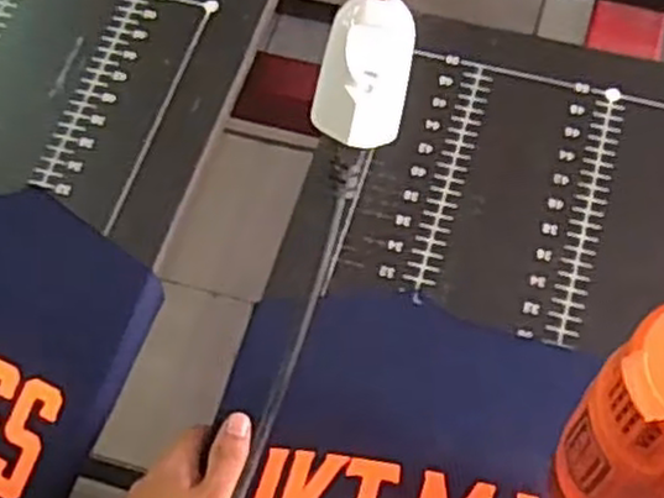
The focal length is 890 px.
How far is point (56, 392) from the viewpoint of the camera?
59.4 cm

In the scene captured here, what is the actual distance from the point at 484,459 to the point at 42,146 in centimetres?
38.7

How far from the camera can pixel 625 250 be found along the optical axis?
0.597 m

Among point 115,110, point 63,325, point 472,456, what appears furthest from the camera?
point 115,110

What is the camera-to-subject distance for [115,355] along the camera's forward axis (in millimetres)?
596

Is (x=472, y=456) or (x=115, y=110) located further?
(x=115, y=110)

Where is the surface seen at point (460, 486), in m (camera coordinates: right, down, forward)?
(0.079, 0.145, 0.543)

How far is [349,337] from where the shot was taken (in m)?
0.582

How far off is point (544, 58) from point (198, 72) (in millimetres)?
266

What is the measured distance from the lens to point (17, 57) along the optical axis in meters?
0.705

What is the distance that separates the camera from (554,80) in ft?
2.143

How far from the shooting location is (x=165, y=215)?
64.1cm

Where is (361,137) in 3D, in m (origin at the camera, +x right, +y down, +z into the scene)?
(0.014, -0.052, 0.411)

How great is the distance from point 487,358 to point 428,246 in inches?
3.51

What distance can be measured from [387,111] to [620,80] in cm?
31.9

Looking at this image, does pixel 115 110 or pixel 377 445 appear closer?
pixel 377 445

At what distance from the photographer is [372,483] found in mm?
548

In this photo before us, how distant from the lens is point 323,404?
570mm

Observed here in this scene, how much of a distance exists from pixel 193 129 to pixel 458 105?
198mm

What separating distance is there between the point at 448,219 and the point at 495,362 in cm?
10.9

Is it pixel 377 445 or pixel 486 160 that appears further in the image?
pixel 486 160

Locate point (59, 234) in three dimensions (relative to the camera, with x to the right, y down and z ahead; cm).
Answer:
(-18.8, -1.1, 63.4)

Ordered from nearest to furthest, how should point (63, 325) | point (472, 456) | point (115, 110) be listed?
point (472, 456)
point (63, 325)
point (115, 110)
